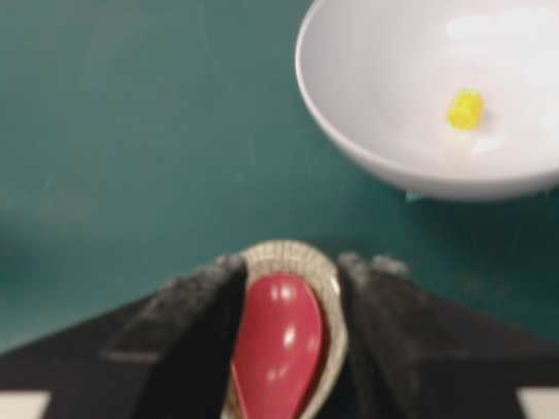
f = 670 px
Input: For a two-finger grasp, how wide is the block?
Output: 0.7 in
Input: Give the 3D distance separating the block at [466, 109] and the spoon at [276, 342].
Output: 5.5 in
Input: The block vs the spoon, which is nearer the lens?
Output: the spoon
